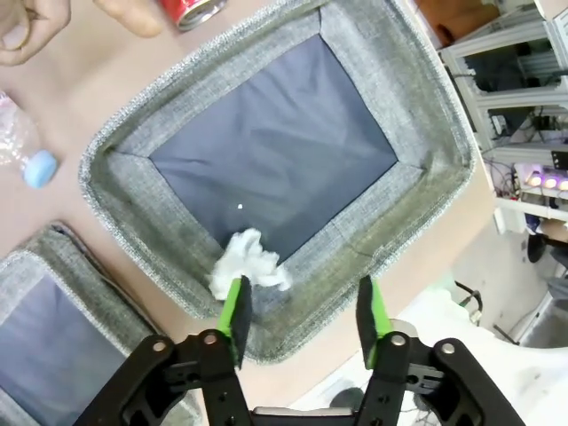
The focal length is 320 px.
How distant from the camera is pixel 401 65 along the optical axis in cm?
27.8

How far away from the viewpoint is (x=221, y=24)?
0.261 meters

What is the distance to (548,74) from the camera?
1.040 metres

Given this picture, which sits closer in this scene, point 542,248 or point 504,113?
point 504,113

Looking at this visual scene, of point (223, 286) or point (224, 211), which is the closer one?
point (223, 286)

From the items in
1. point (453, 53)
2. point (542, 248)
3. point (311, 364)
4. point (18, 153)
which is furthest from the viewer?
point (542, 248)

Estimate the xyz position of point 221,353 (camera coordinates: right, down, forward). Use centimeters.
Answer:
(-2.2, 4.5, 9.8)

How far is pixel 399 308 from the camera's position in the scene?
391 mm

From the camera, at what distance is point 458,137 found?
0.932 feet

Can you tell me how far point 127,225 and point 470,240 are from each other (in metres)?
0.432

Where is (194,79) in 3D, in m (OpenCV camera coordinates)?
(-0.074, -0.111, 0.236)

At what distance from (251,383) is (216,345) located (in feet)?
0.934

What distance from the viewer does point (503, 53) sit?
1.151 metres

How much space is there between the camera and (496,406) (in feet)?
0.223

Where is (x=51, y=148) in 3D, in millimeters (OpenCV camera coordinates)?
(-215, -63, 232)

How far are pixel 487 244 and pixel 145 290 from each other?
1.927 metres

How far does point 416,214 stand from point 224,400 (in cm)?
26.2

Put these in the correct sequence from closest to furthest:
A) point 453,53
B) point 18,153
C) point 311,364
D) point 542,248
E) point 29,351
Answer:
point 18,153
point 29,351
point 311,364
point 453,53
point 542,248

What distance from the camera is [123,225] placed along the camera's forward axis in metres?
0.198

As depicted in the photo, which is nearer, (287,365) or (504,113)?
(287,365)

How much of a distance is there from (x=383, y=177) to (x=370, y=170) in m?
0.018

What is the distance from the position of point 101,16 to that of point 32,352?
0.352 meters

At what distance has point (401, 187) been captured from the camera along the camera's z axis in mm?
336
